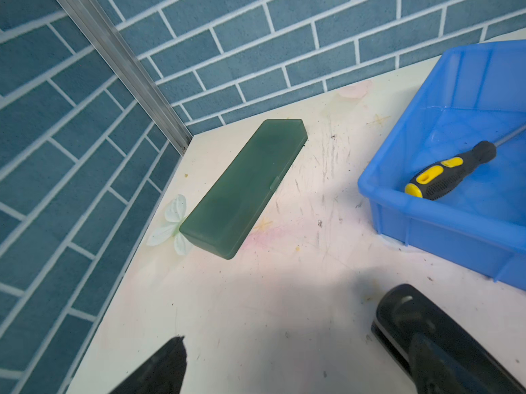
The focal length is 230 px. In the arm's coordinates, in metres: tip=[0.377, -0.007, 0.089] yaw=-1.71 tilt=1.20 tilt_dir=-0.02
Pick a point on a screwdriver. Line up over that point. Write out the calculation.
Screwdriver: at (442, 176)
Going straight down, the gripper lands at: (329, 370)
Offset right in the image ≈ 0.111 m
Offset up in the image ≈ 0.116 m
Image right, in the arm's axes = (cos(yaw), sin(yaw)) = (cos(-1.71), sin(-1.71)) = (-0.139, -0.990)
Image up, in the arm's axes = (-sin(yaw), cos(yaw)) = (0.990, -0.139)
Move = offset right × image right + offset up × image up = 0.111 × (-0.139, -0.990) + 0.116 × (0.990, -0.139) = (0.099, -0.126) m
Target = tip + move = (0.377, -0.007) + (0.099, -0.126) = (0.476, -0.133) m
Length of the move = √(0.099² + (-0.126)²) = 0.160 m
Lined up already (within 0.02 m)? 0.160 ≥ 0.02, so no
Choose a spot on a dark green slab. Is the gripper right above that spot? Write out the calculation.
Dark green slab: at (217, 226)
Going straight down, the gripper lands at: (329, 370)
Offset right in the image ≈ -0.101 m
Offset up in the image ≈ 0.119 m
Image right, in the arm's axes = (cos(yaw), sin(yaw)) = (cos(-1.71), sin(-1.71)) = (-0.139, -0.990)
Image up, in the arm's axes = (-sin(yaw), cos(yaw)) = (0.990, -0.139)
Move = offset right × image right + offset up × image up = -0.101 × (-0.139, -0.990) + 0.119 × (0.990, -0.139) = (0.132, 0.083) m
Target = tip + move = (0.377, -0.007) + (0.132, 0.083) = (0.509, 0.076) m
Length of the move = √(0.132² + 0.083²) = 0.156 m
Lined up (within 0.02 m)? 0.156 ≥ 0.02, so no
